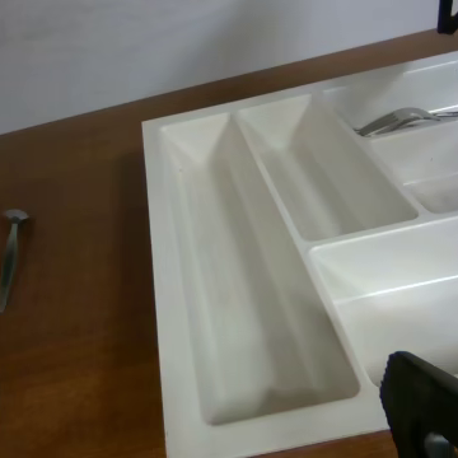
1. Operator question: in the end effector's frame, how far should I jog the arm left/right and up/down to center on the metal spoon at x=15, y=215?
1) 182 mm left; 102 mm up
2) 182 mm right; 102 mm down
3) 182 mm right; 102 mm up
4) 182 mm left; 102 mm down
4)
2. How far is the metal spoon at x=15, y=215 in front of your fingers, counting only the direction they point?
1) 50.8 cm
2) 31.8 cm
2)
